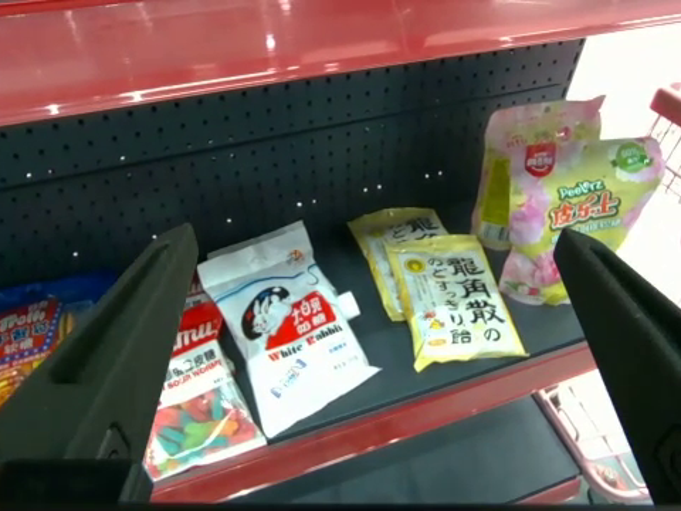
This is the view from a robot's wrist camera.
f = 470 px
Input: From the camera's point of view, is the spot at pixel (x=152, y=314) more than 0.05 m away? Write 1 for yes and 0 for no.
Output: 1
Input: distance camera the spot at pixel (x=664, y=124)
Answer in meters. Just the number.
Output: 0.559
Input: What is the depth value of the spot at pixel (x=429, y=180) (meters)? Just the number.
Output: 0.676
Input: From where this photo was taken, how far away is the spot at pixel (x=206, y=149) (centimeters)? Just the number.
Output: 53.5
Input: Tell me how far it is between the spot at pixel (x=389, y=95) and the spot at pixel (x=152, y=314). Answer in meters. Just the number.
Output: 0.525
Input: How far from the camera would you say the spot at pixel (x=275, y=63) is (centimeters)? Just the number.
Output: 18.8
